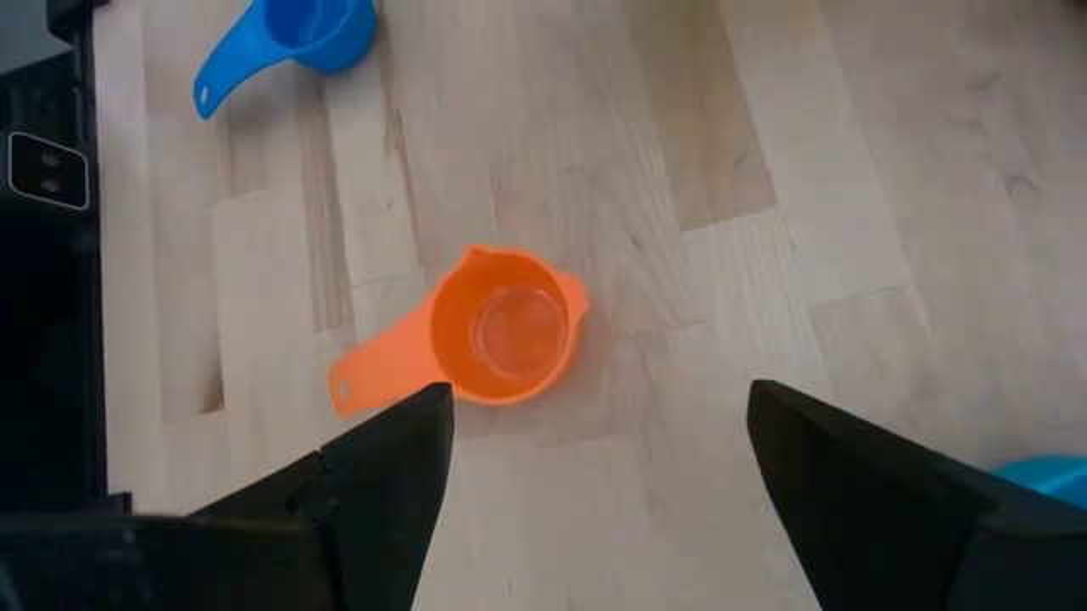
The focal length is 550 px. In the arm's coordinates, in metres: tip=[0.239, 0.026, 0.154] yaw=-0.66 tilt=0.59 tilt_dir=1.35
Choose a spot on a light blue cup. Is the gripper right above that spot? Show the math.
Light blue cup: pixel (1050, 474)
Spot straight below the gripper: (662, 404)
Offset right in the image ≈ 0.137 m
Offset up in the image ≈ -0.024 m
Image right, in the arm's axes = (cos(yaw), sin(yaw)) = (cos(-0.66), sin(-0.66)) = (0.790, -0.613)
Image up, in the arm's axes = (-sin(yaw), cos(yaw)) = (0.613, 0.790)
Move = offset right * image right + offset up * image up = 0.137 * (0.790, -0.613) + (-0.024) * (0.613, 0.790) = (0.094, -0.103) m
Target = tip + move = (0.239, 0.026) + (0.094, -0.103) = (0.333, -0.077) m
Distance to move = sqrt(0.094^2 + (-0.103)^2) = 0.139 m
Lined up (within 0.02 m)? 0.139 >= 0.02, so no
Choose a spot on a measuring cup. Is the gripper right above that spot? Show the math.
Measuring cup: pixel (488, 336)
Spot straight below the gripper: (662, 404)
Offset right in the image ≈ -0.088 m
Offset up in the image ≈ 0.034 m
Image right, in the arm's axes = (cos(yaw), sin(yaw)) = (cos(-0.66), sin(-0.66)) = (0.790, -0.613)
Image up, in the arm's axes = (-sin(yaw), cos(yaw)) = (0.613, 0.790)
Move = offset right * image right + offset up * image up = -0.088 * (0.790, -0.613) + 0.034 * (0.613, 0.790) = (-0.049, 0.081) m
Target = tip + move = (0.239, 0.026) + (-0.049, 0.081) = (0.190, 0.107) m
Distance to move = sqrt((-0.049)^2 + 0.081^2) = 0.095 m
Lined up (within 0.02 m)? 0.095 >= 0.02, so no
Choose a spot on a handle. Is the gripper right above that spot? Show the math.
Handle: pixel (247, 51)
Spot straight below the gripper: (662, 404)
Offset right in the image ≈ -0.231 m
Offset up in the image ≈ 0.203 m
Image right, in the arm's axes = (cos(yaw), sin(yaw)) = (cos(-0.66), sin(-0.66)) = (0.790, -0.613)
Image up, in the arm's axes = (-sin(yaw), cos(yaw)) = (0.613, 0.790)
Move = offset right * image right + offset up * image up = -0.231 * (0.790, -0.613) + 0.203 * (0.613, 0.790) = (-0.058, 0.302) m
Target = tip + move = (0.239, 0.026) + (-0.058, 0.302) = (0.181, 0.328) m
Distance to move = sqrt((-0.058)^2 + 0.302^2) = 0.308 m
Lined up (within 0.02 m)? 0.308 >= 0.02, so no
